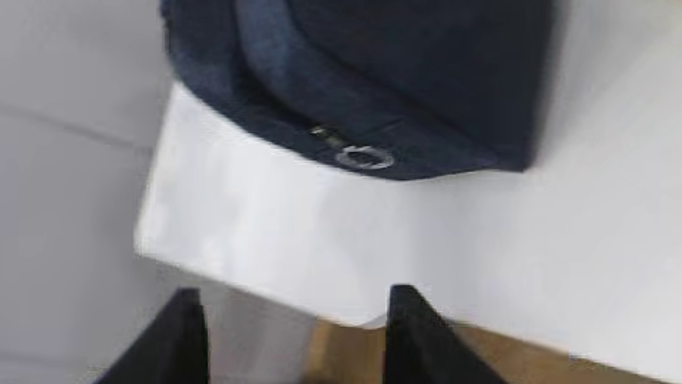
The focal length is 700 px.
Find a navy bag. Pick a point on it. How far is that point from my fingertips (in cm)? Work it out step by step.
Where the fingertips would meet: pixel (290, 334), depth ≈ 12.1 cm
Navy bag: pixel (358, 13), depth ≈ 34.3 cm
Ahead = object depth - fingertip depth = 34.3 - 12.1 = 22.2 cm
Right of the fingertips ≈ 3.1 cm
Down from the fingertips ≈ -11.0 cm
Total distance = √(ahead² + right² + down²) = √(22.2² + 3.1² + (-11.0)²) = 25.0 cm
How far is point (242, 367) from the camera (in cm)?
143.1
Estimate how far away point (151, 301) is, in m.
1.276
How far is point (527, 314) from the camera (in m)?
0.390
